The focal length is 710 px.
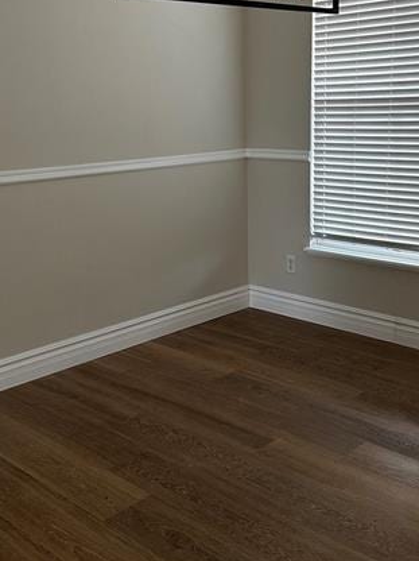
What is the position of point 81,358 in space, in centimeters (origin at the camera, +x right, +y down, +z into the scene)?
(-70, 42, 396)

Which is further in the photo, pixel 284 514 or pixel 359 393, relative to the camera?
pixel 359 393

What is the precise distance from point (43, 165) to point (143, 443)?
1.49m

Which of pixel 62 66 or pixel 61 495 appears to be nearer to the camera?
pixel 61 495

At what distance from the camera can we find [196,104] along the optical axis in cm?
431

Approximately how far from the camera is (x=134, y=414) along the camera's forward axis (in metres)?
3.34

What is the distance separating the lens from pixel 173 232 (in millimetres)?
4352

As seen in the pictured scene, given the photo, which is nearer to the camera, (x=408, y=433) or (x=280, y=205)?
(x=408, y=433)

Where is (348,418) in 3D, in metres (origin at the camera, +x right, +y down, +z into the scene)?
(0.63, 0.62, 3.24)

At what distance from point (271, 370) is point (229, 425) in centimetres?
68

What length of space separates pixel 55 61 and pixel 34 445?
1858 millimetres

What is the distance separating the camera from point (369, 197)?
4111 millimetres

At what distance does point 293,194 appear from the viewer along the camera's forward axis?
4.52 meters

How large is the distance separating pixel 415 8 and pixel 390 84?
42 cm

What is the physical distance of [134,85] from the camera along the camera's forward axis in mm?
3924

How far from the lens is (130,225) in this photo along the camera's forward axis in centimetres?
409

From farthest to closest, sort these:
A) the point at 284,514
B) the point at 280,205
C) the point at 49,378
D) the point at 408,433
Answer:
the point at 280,205
the point at 49,378
the point at 408,433
the point at 284,514

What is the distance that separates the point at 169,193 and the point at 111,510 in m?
2.14

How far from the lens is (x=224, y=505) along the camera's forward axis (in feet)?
8.60

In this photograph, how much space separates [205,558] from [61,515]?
0.57 m

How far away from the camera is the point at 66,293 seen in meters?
3.84

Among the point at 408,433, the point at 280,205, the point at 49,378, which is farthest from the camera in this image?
the point at 280,205

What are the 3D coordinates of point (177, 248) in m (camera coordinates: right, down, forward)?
(-0.20, -0.20, 4.40)
